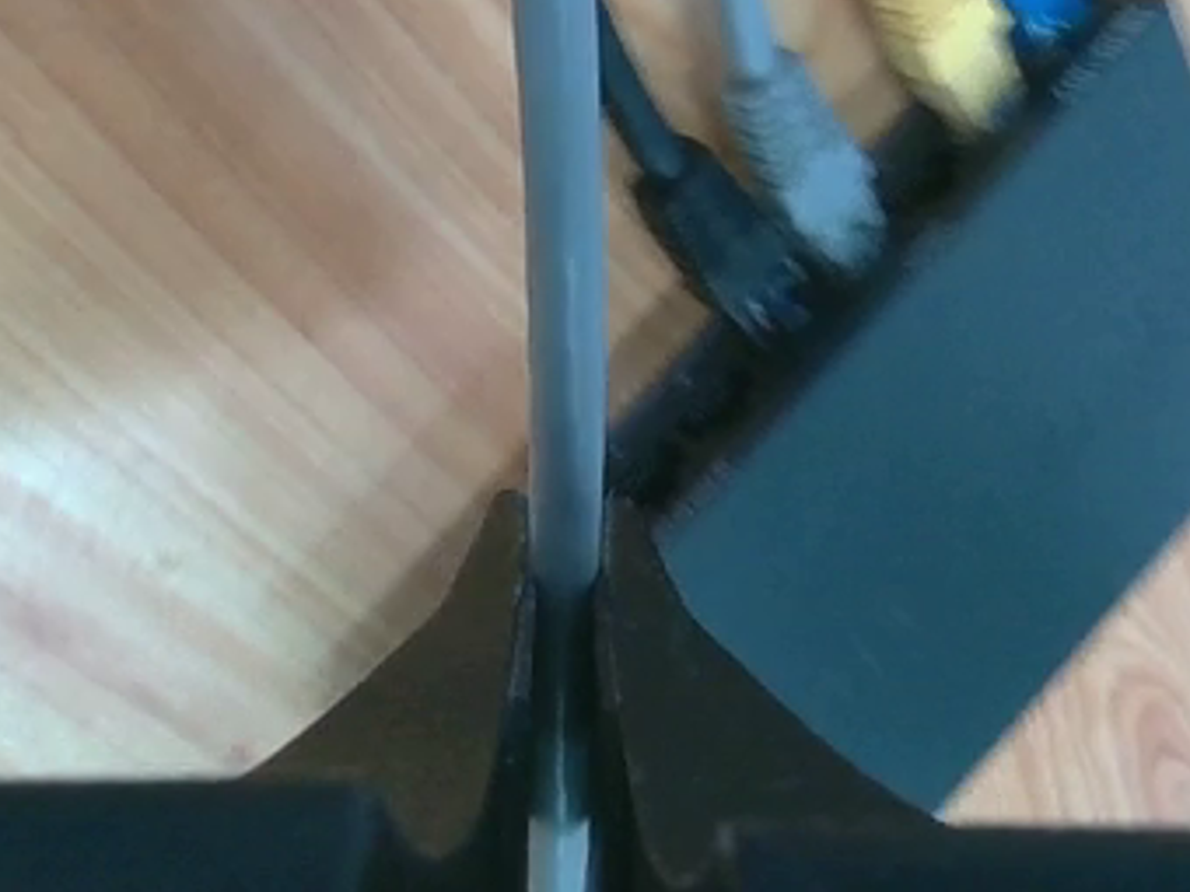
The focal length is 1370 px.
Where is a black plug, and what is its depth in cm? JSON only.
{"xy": [736, 250], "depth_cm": 17.9}
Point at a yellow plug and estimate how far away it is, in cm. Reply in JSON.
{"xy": [932, 26], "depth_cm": 18.1}
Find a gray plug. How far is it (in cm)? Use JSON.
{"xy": [817, 173], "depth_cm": 18.0}
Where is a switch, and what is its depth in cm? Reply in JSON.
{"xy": [992, 452], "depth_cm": 20.8}
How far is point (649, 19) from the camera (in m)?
0.179
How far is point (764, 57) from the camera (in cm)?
17.0
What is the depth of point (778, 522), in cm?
19.0
